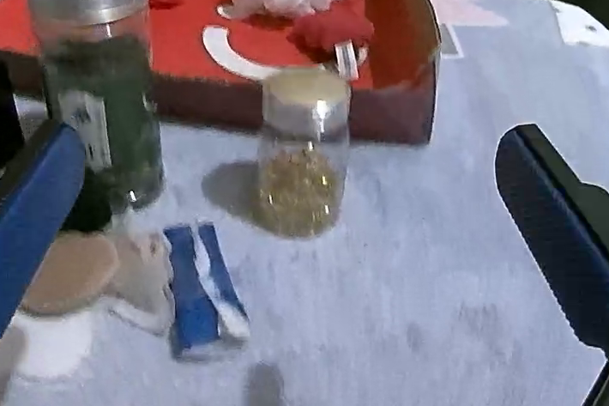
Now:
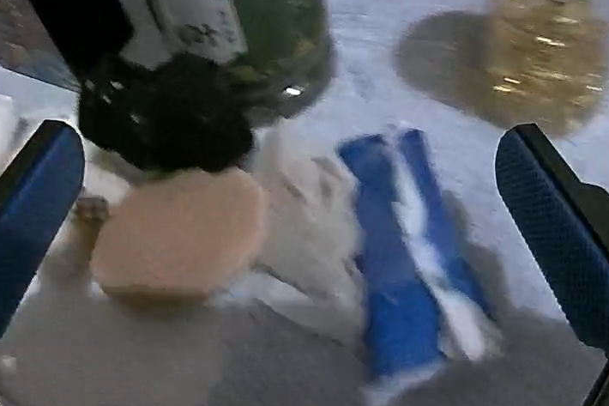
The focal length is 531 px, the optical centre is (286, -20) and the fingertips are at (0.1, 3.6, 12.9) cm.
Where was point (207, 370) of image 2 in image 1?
[77, 346]
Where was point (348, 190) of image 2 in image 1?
[167, 250]
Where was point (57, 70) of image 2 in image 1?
out of view
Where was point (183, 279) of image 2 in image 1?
[66, 287]
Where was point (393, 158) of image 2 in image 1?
[195, 236]
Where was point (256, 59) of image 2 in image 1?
[117, 171]
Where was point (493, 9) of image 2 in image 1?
[261, 159]
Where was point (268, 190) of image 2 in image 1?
[118, 247]
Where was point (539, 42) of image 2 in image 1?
[291, 181]
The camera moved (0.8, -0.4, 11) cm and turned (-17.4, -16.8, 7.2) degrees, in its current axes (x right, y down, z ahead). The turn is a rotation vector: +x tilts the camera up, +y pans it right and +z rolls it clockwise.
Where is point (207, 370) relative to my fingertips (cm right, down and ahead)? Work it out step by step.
In image 1: (77, 346)
Lens distortion: too large to triangulate
Depth ≈ 10.9 cm
Right of the camera ≈ -2.1 cm
Down from the camera ≈ 10.1 cm
Offset = (right, down, depth) - fingertips = (-2.1, 10.1, 10.9) - (0.1, 3.6, 12.9) = (-2.2, 6.5, -2.0) cm
Between the fingers? no
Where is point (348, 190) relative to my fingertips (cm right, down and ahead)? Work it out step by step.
In image 1: (167, 250)
Lens distortion: too large to triangulate
Depth ≈ 13.2 cm
Right of the camera ≈ 1.6 cm
Down from the camera ≈ 5.5 cm
Offset = (right, down, depth) - fingertips = (1.6, 5.5, 13.2) - (0.1, 3.6, 12.9) = (1.5, 1.9, 0.3) cm
Between the fingers? no
